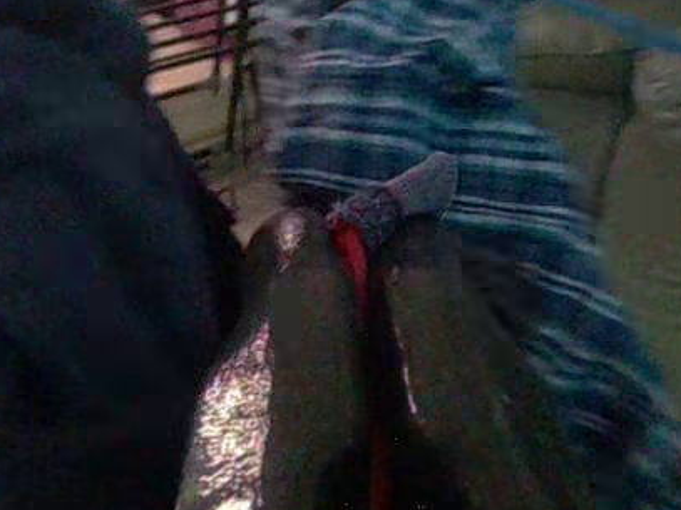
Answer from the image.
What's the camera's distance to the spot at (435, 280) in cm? ~7.3 centimeters.
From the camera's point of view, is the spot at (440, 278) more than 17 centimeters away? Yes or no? No.
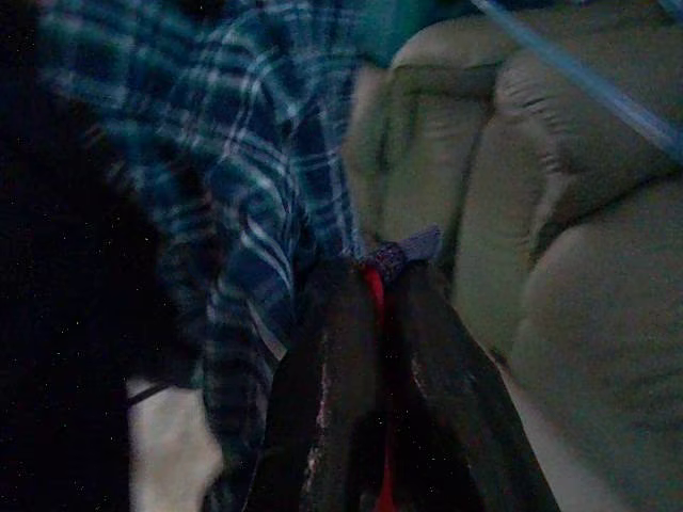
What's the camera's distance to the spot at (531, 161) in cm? ~55.2 centimeters.
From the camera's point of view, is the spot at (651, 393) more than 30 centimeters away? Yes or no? Yes.
